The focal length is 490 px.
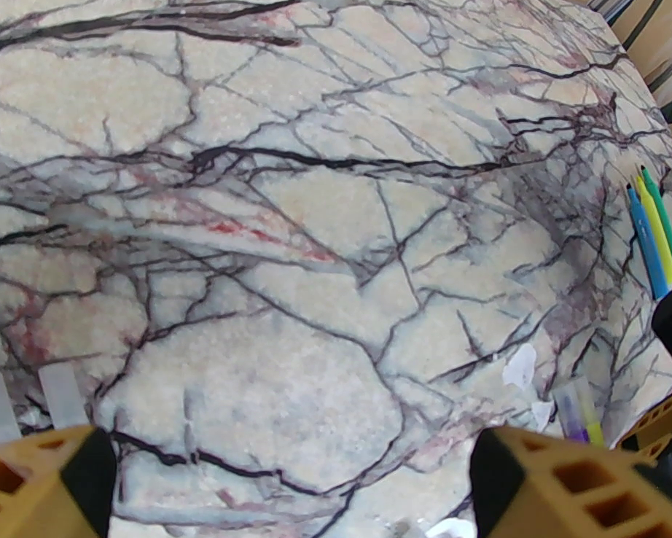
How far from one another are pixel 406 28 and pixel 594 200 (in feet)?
0.727

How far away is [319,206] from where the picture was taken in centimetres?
26.2

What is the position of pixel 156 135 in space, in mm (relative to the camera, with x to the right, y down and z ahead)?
(-93, -68, 234)

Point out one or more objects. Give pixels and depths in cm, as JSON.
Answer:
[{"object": "marble bench", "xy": [278, 149], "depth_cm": 26.2}]

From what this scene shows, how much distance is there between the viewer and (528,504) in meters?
0.072

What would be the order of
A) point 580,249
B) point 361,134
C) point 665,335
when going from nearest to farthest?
point 665,335 < point 361,134 < point 580,249

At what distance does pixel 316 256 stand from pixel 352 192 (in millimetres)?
47

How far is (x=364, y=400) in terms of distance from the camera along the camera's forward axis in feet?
0.777

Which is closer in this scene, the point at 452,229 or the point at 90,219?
the point at 90,219

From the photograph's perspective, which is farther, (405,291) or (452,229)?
(452,229)

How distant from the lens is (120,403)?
188 millimetres

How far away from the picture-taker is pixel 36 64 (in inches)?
8.42

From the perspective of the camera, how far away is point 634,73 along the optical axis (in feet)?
1.861

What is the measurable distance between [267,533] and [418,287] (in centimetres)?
15.4

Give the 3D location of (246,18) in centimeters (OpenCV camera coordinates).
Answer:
(-5.7, -16.3, 28.5)

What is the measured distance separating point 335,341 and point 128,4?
23.8cm

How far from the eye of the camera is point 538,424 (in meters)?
0.280

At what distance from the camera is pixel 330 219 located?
0.859ft
